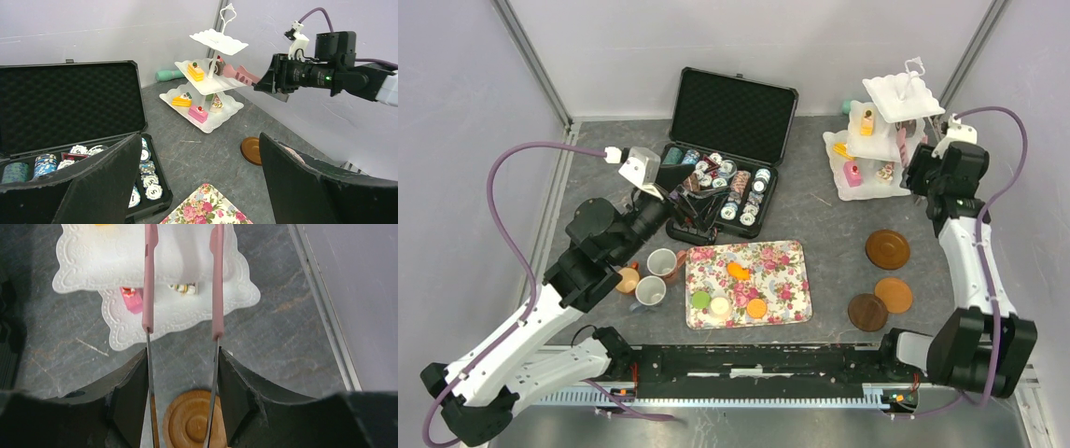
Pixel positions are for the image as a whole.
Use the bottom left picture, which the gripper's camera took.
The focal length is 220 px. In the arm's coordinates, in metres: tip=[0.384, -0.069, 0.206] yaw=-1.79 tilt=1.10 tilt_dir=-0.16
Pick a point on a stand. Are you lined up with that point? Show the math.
Stand: at (100, 263)
Spot straight below the gripper: (199, 365)
Offset right in the image ≈ -0.103 m
Offset up in the image ≈ 0.107 m
Image right, in the arm's axes = (cos(yaw), sin(yaw)) = (cos(-1.79), sin(-1.79)) = (-0.217, -0.976)
Image up, in the arm's axes = (-sin(yaw), cos(yaw)) = (0.976, -0.217)
Move = offset right · image right + offset up · image up = -0.103 · (-0.217, -0.976) + 0.107 · (0.976, -0.217) = (0.127, 0.077) m
New position = tip + move = (0.384, -0.069) + (0.127, 0.077) = (0.511, 0.008) m
Length of the move = √(0.127² + 0.077²) = 0.149 m
Lined up (within 0.02 m)? 0.149 ≥ 0.02, so no
